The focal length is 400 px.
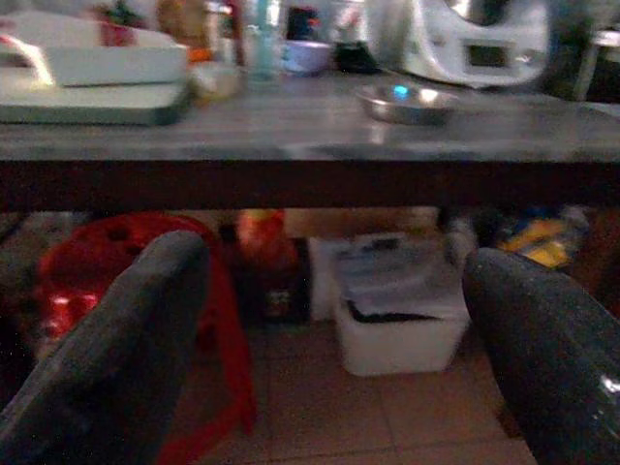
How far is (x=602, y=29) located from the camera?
0.918 meters

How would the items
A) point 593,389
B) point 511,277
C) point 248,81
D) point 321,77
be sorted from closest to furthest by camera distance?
1. point 593,389
2. point 511,277
3. point 248,81
4. point 321,77

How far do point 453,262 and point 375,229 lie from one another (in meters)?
0.226

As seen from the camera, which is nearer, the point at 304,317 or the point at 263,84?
the point at 263,84

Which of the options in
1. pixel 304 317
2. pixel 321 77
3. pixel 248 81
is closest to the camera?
pixel 248 81

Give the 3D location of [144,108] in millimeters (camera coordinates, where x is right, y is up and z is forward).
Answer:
(-204, 148, 468)

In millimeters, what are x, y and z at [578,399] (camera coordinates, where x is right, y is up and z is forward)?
(42, -27, 62)

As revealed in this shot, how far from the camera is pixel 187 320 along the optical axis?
0.273ft

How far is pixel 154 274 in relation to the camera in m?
0.075

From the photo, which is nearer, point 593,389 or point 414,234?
point 593,389

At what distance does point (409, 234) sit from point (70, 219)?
0.834m

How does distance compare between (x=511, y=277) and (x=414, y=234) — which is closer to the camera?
(x=511, y=277)

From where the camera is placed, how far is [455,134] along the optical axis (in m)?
0.529

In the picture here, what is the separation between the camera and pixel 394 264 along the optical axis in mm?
1017

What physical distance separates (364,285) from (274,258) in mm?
288

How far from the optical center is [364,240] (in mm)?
1039

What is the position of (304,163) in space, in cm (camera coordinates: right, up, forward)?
(-1.1, 7.8, 45.0)

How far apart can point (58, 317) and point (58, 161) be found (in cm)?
30.1

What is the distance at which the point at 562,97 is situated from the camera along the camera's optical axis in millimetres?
1014

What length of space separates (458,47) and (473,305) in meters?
0.870

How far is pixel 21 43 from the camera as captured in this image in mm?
503

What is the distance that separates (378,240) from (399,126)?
539 mm

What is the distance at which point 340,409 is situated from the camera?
94.9cm
